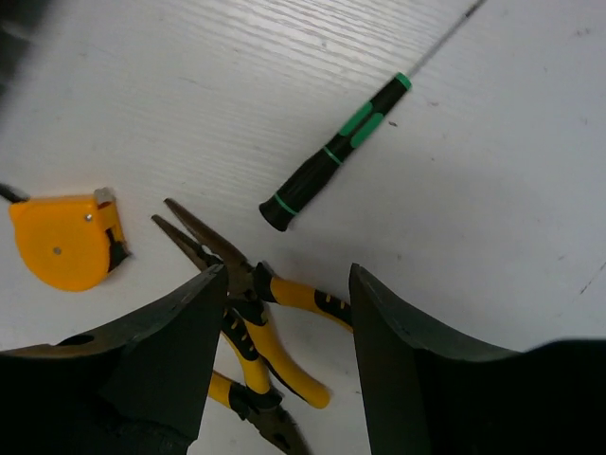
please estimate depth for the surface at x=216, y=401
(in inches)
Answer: 10.5 in
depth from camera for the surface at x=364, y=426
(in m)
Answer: 0.260 m
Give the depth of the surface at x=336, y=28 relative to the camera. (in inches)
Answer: 7.0 in
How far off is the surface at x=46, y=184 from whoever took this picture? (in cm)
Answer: 21.9 cm
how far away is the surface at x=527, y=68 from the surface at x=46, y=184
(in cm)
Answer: 26.9 cm
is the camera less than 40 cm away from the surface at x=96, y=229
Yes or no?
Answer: yes
